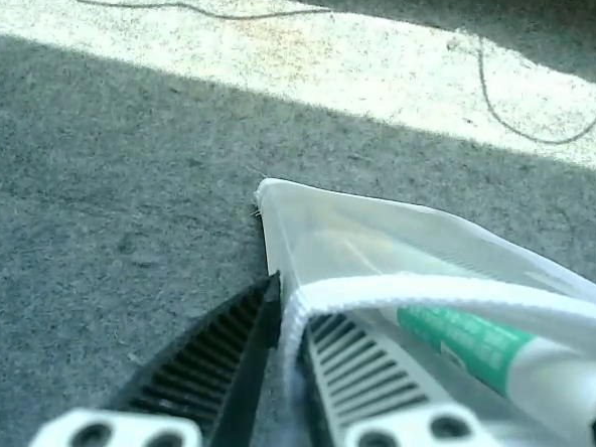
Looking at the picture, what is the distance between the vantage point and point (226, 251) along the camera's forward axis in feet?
0.986

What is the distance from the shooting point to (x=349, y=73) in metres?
0.336

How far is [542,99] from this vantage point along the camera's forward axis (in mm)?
342

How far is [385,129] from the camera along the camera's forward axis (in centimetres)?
32.8

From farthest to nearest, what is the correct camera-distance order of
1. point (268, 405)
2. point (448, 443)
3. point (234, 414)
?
point (268, 405) → point (234, 414) → point (448, 443)

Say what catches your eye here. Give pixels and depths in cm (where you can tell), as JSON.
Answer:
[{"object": "grey carpet", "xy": [96, 181], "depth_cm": 30.5}, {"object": "pouch", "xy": [377, 242]}, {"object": "thin cable", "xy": [552, 142]}, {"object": "sunlit strip", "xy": [377, 61], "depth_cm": 33.9}]

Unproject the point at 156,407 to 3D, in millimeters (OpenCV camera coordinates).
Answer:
(-26, 34, 84)

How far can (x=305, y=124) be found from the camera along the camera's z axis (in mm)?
324

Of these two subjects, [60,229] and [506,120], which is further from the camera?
[506,120]

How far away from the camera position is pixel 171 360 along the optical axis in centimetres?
9.7

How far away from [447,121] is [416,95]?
1.17 inches

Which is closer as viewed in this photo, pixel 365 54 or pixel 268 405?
pixel 268 405

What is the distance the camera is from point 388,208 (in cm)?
30.6

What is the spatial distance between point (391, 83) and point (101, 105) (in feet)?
0.681

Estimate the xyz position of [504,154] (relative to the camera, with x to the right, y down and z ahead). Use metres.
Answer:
(0.149, -0.050, 0.330)

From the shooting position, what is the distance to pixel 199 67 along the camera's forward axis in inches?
12.92

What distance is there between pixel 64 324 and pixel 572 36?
0.422 m

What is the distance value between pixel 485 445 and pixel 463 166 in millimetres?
282
